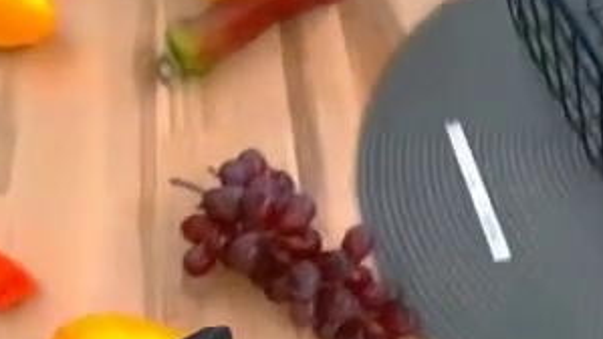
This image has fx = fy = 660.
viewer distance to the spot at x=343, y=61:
17.8 inches
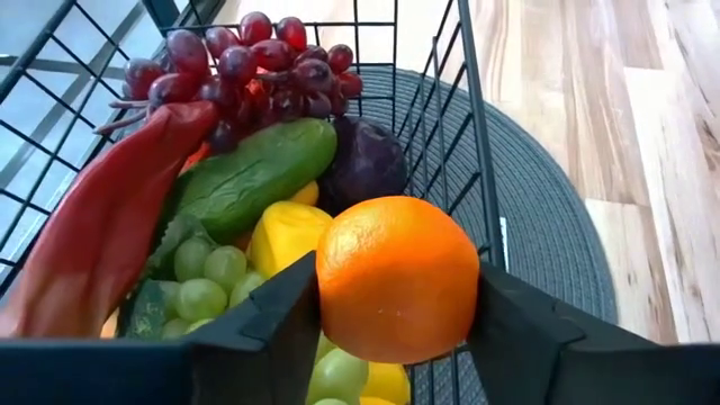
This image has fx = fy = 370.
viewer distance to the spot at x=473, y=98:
5.7 inches
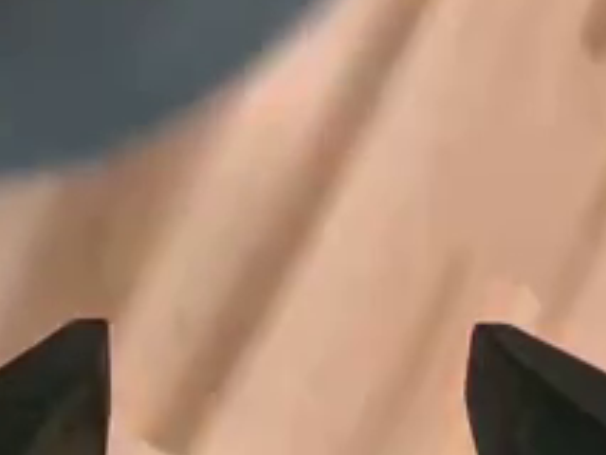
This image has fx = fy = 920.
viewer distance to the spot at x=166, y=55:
12.6 inches
